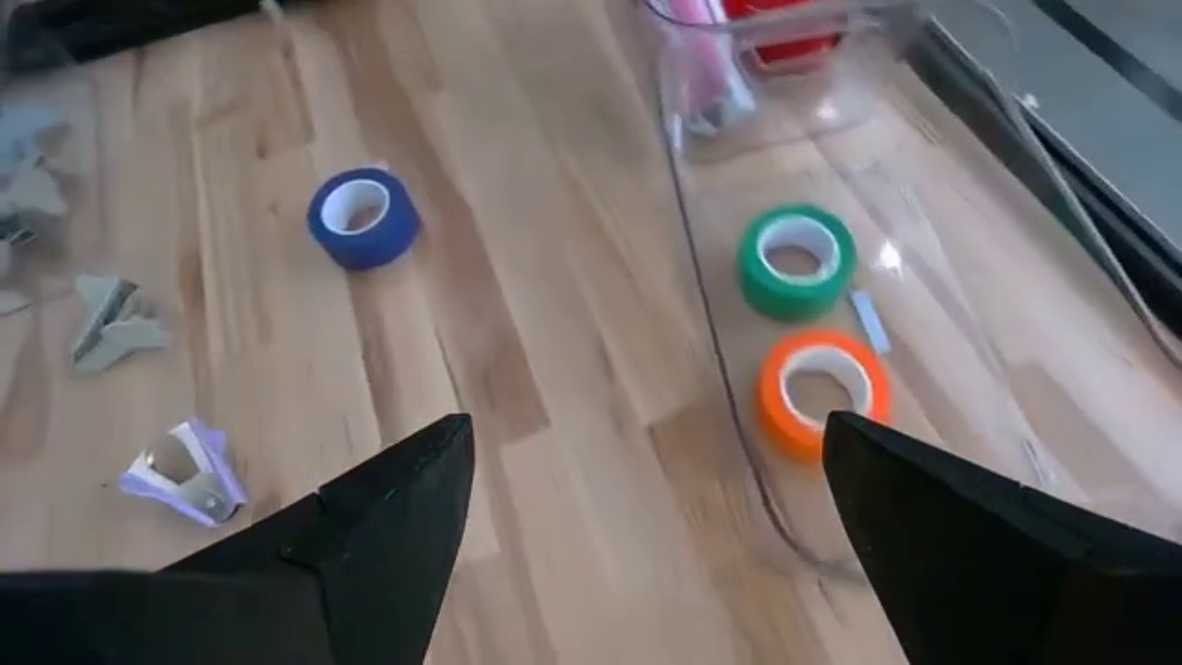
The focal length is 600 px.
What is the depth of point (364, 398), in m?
0.33
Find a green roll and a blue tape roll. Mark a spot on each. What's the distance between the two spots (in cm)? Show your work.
Green roll: pixel (785, 296), depth: about 31.3 cm
Blue tape roll: pixel (362, 248), depth: about 35.6 cm
Offset across the image: about 24.0 cm
Depth offset = 35.6 - 31.3 = 4.3 cm
Distance = sqrt(offset across the image^2 + depth offset^2) = sqrt(24.0^2 + 4.3^2) = 24.4 cm
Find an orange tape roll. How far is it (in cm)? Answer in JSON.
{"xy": [826, 351], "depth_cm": 29.6}
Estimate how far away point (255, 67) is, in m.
0.47
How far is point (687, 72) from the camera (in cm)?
35.9
